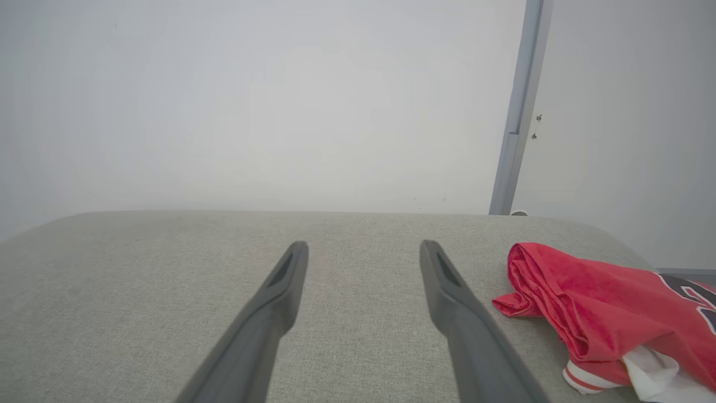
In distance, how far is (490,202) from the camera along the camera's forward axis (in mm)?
653

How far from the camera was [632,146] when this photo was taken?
0.595 metres

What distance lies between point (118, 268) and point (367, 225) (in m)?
0.345

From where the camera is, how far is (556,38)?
518 mm

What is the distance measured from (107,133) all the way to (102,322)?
0.547 m

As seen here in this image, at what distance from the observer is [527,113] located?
0.562 meters

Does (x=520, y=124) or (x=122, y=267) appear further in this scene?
(x=520, y=124)

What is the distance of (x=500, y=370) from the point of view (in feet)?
0.199

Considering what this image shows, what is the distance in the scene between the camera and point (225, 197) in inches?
27.12

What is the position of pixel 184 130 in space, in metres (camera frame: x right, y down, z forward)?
(-0.391, -0.156, 0.616)

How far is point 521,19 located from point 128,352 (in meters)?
0.734

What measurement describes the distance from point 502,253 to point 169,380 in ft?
1.215

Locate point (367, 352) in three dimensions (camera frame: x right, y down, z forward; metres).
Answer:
(0.008, 0.131, 0.234)

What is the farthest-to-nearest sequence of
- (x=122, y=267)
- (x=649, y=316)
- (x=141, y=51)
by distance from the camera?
(x=141, y=51) > (x=122, y=267) > (x=649, y=316)

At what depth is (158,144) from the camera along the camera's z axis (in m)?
0.630

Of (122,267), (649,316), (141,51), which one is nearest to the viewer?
(649,316)

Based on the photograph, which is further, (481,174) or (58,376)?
(481,174)

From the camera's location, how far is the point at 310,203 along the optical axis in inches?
27.01

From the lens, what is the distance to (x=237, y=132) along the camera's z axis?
0.616m

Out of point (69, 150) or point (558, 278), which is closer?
point (558, 278)

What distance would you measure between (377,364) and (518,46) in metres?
0.584

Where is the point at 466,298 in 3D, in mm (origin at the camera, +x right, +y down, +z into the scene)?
(32, 29, 80)

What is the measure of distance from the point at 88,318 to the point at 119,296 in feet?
0.110
